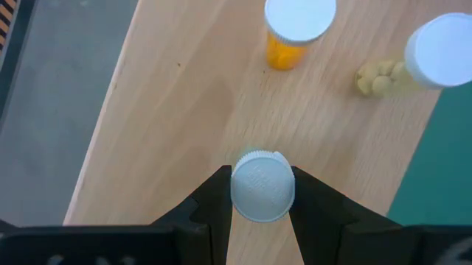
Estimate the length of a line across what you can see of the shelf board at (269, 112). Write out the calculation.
Physical size ≈ 23.5 cm
Edges: (101, 112), (431, 112)
Apparent size = 431 − 101 = 330 px
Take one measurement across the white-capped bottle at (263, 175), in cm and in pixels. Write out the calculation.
Physical size ≈ 2.8 cm
Edges: (263, 150), (263, 221)
Apparent size = 221 − 150 = 71 px
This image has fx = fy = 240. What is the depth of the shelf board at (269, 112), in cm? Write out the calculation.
Distance from the camera = focal length × physical size ÷ apparent size = 240 × 23.5 ÷ 330 = 17.1 cm
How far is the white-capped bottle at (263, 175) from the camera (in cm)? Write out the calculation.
Distance from the camera = focal length × physical size ÷ apparent size = 240 × 2.8 ÷ 71 = 9.5 cm
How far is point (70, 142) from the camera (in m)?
1.23
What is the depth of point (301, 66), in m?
0.17
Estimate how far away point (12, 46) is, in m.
1.23
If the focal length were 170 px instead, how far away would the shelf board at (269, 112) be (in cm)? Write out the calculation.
Distance from the camera = focal length × physical size ÷ apparent size = 170 × 23.5 ÷ 330 = 12.1 cm
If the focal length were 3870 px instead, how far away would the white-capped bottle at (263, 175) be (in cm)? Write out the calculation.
Distance from the camera = focal length × physical size ÷ apparent size = 3870 × 2.8 ÷ 71 = 152.6 cm
